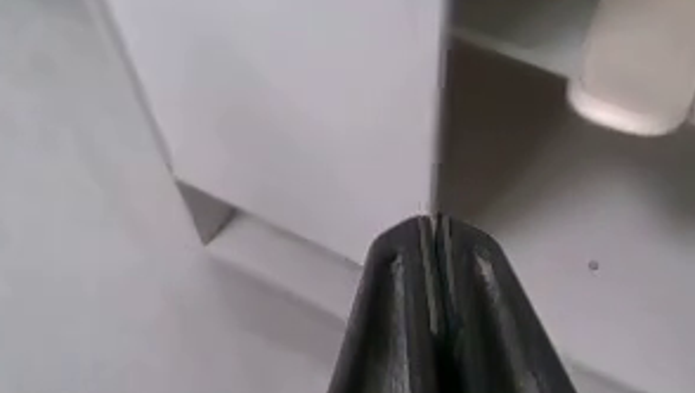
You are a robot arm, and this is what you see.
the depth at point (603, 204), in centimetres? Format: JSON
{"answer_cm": 75.6}

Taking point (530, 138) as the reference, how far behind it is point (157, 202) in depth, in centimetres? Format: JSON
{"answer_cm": 19.0}

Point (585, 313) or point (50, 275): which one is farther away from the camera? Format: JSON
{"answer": "point (50, 275)"}

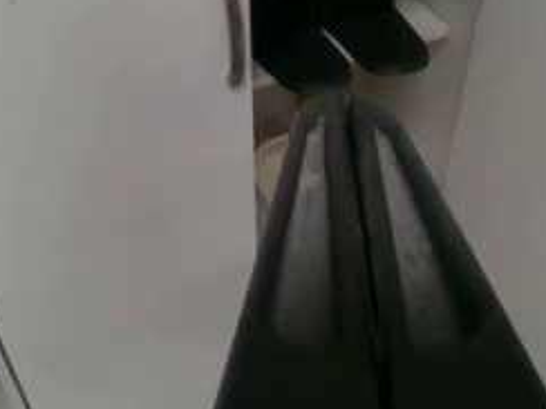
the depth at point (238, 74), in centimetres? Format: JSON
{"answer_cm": 59.6}

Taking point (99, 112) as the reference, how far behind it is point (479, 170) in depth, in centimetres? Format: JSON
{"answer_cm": 26.0}

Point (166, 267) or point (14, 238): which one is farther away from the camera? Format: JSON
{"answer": "point (166, 267)"}

